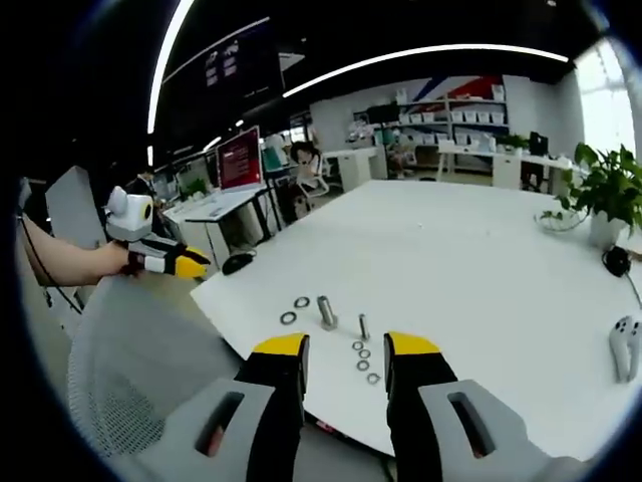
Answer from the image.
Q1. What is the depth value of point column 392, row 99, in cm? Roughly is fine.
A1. ~455 centimetres.

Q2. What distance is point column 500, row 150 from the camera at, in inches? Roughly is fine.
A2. ~90 inches.

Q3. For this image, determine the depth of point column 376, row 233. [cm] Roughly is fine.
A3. ~65 centimetres.

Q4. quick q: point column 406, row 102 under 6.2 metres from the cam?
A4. Yes.

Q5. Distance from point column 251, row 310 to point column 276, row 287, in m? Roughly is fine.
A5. ~0.09 metres.

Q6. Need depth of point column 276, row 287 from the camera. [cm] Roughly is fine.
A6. ~50 centimetres.

